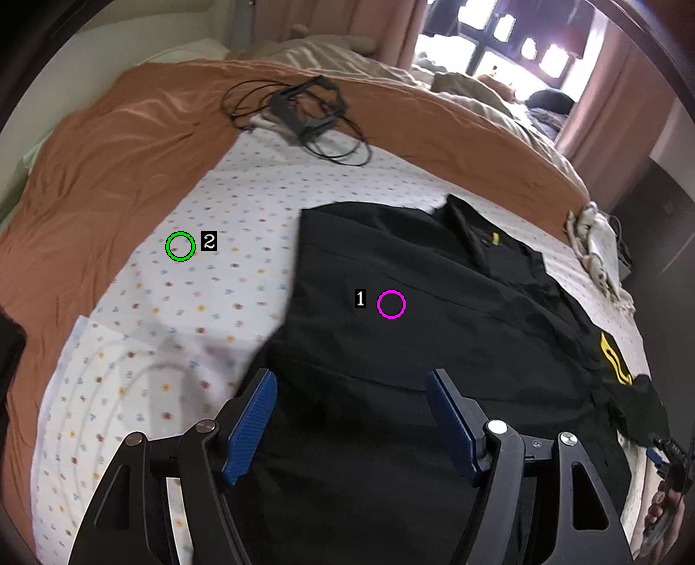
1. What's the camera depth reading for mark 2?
From where the picture was taken, mark 2 is about 25.9 centimeters away.
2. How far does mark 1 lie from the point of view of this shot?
Mark 1 sits 25.8 centimeters from the camera.
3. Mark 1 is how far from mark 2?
The Euclidean distance from mark 2 to mark 1 measures 24.4 centimeters.
